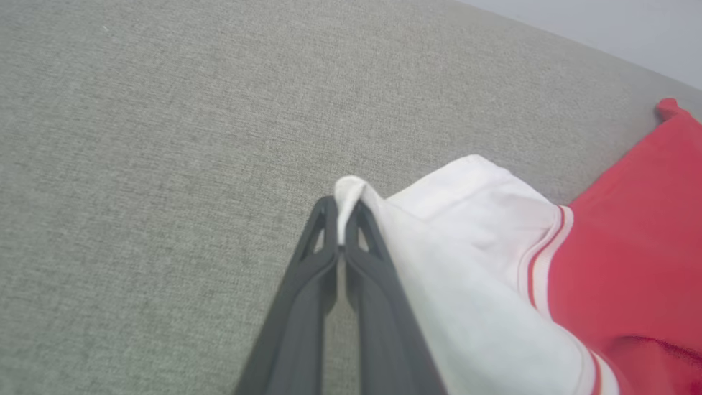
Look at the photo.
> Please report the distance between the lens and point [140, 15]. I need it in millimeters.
229 mm
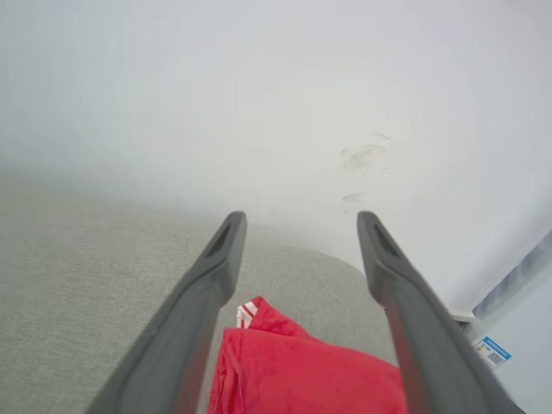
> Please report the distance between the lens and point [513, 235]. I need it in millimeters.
626 mm
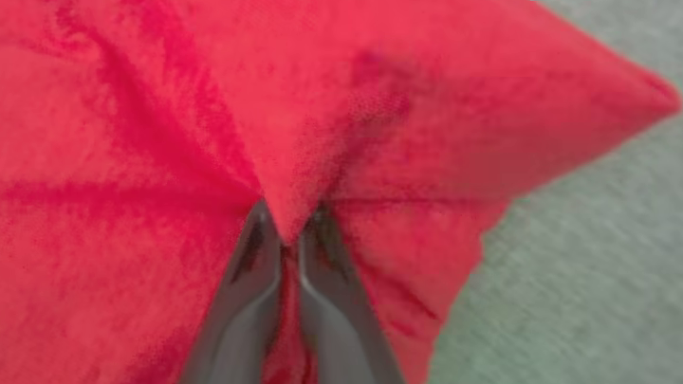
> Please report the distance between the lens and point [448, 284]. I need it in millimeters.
107 mm
